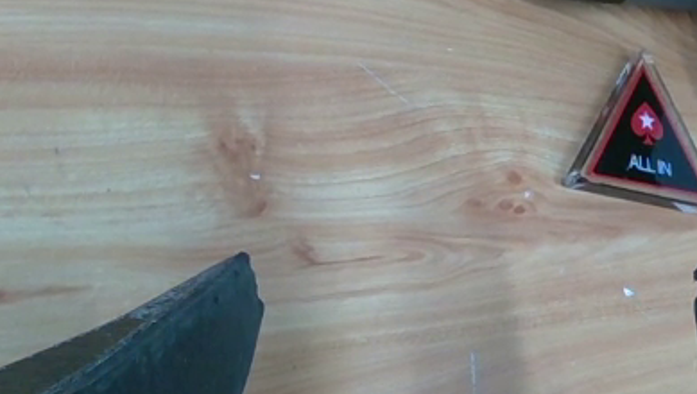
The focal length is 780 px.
**Question:** How far away from the viewer does point (491, 33) sit?
**Answer:** 27.5 cm

**Question:** What distance is point (375, 224) from the camera at?
**Answer:** 24.0 cm

**Question:** How far is point (240, 366) located from point (583, 235)?
**Answer:** 15.6 cm

**Question:** Let me know the depth of point (645, 228).
**Answer:** 27.4 cm

